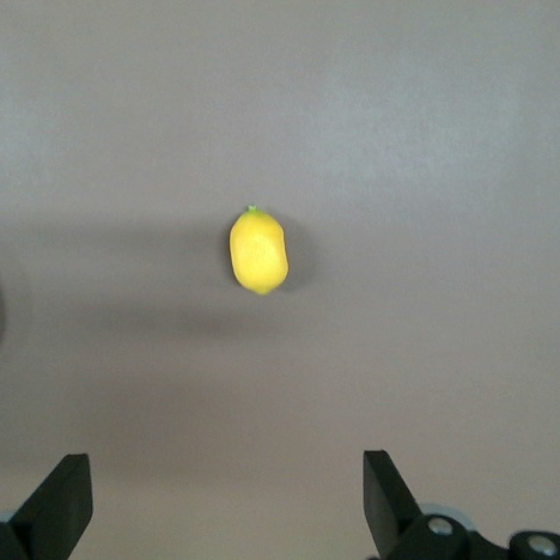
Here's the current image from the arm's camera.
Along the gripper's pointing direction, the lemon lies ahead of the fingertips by 303 millimeters.
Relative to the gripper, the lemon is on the right.
